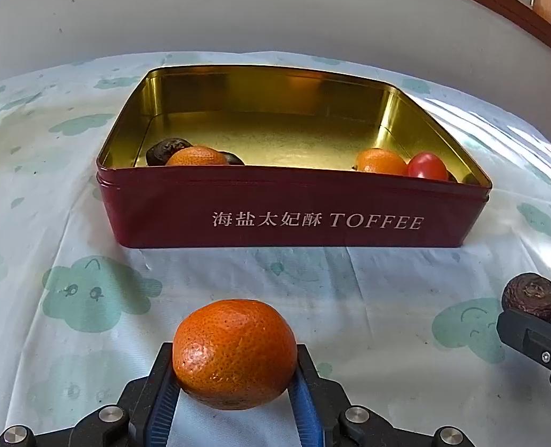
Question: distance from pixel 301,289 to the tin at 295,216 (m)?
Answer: approximately 0.037 m

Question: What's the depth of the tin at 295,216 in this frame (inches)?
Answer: approximately 6.6 in

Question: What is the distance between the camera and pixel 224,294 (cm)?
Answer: approximately 15.4 cm

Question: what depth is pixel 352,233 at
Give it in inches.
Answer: approximately 7.2 in

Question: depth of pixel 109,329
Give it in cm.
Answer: approximately 13.0 cm

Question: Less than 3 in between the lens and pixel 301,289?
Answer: no

